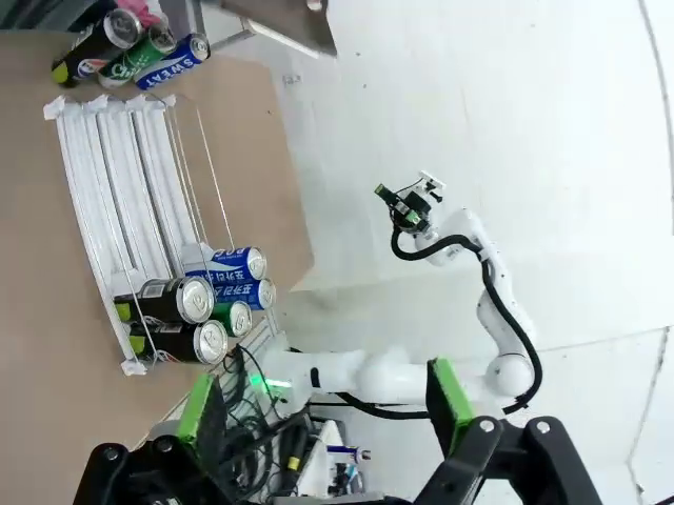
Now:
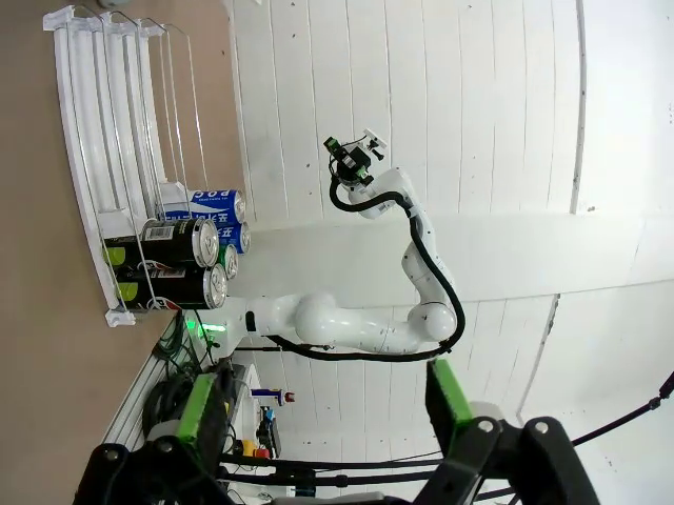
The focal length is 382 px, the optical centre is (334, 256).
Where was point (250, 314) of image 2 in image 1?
[314, 370]
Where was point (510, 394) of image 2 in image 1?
[617, 445]
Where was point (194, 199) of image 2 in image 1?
[214, 258]
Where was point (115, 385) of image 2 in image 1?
[130, 428]
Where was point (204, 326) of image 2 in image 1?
[269, 382]
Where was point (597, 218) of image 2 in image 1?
out of view
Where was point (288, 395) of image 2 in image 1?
[364, 452]
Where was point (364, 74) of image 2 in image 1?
[437, 116]
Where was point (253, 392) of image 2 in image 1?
[328, 449]
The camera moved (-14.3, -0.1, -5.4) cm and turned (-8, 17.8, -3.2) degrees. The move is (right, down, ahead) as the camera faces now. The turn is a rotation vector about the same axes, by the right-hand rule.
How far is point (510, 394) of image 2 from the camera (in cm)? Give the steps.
In image 1: (617, 445)
Lens distortion: too large to triangulate
Depth: about 273.0 cm
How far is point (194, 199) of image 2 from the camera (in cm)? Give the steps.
In image 1: (214, 258)
Lens distortion: too large to triangulate
Depth: about 53.3 cm
